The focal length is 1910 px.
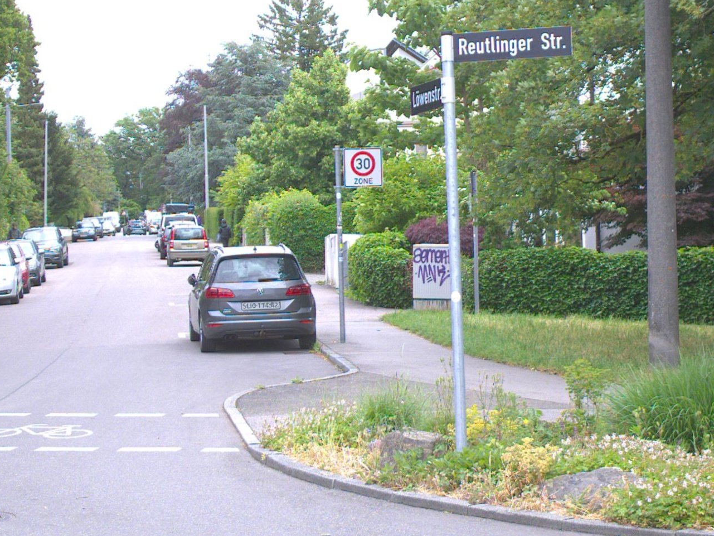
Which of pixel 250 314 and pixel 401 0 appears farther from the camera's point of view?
pixel 401 0

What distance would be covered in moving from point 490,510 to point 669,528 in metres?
1.37

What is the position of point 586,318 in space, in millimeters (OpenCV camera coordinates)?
(4088, 893, 34087)

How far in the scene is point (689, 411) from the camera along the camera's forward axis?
44.4 feet

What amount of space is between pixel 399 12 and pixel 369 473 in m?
37.4

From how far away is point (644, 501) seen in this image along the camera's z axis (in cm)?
1109

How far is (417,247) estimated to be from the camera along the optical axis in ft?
142

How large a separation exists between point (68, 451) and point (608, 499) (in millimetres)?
6036

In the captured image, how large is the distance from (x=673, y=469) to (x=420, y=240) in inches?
1253

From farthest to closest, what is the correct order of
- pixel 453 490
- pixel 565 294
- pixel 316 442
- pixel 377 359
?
pixel 565 294 > pixel 377 359 > pixel 316 442 > pixel 453 490

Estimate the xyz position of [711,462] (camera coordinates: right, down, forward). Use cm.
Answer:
(218, 118, 1176)

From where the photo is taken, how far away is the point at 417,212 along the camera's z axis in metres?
47.0

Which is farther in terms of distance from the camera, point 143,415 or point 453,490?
point 143,415

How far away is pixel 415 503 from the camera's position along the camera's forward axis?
12238mm

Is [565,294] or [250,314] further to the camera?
[565,294]

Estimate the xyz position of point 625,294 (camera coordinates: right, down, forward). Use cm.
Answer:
(529, 52, 3768)

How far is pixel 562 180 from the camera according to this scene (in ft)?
86.2

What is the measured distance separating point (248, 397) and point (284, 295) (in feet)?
22.4

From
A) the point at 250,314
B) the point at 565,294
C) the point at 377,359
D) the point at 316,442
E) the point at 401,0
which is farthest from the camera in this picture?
the point at 401,0

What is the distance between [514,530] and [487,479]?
2.88ft

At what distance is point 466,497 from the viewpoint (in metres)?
12.3

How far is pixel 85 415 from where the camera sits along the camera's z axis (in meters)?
19.5

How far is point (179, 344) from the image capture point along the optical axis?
1228 inches
